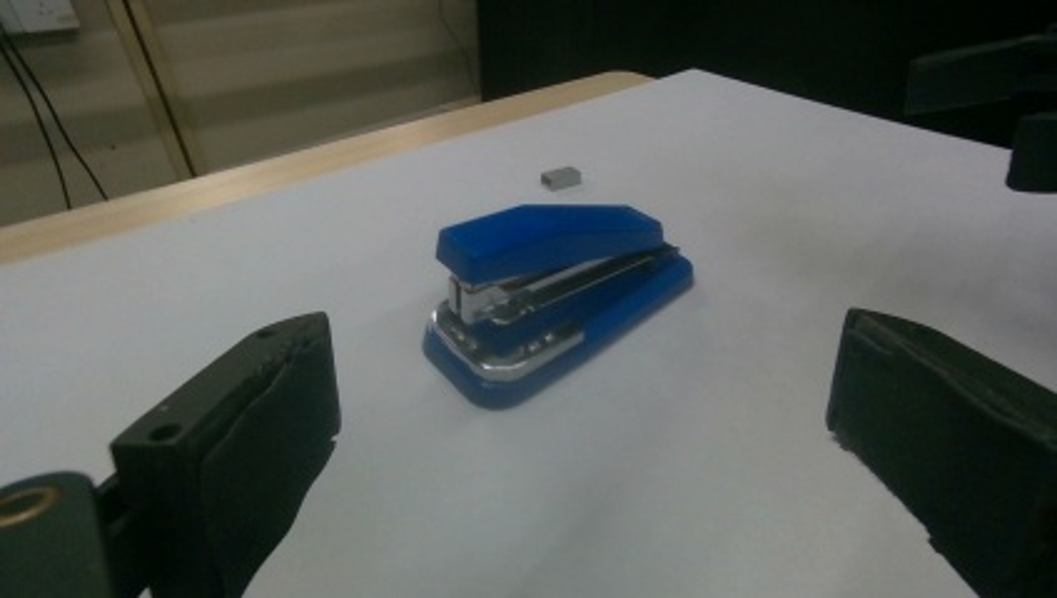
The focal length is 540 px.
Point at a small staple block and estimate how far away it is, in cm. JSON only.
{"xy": [559, 180], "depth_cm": 35.3}
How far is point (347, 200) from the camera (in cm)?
33.5
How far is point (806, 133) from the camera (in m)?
0.443
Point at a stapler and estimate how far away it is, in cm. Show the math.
Location: (567, 270)
Opposite edges: (427, 355), (633, 211)
Apparent size = √((633 − 427)² + (355 − 211)²) = 251 px
Actual size ≈ 11.3 cm
Distance from the camera = focal length × actual size ÷ apparent size = 540 × 11.3 ÷ 251 = 24.3 cm
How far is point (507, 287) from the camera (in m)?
0.210
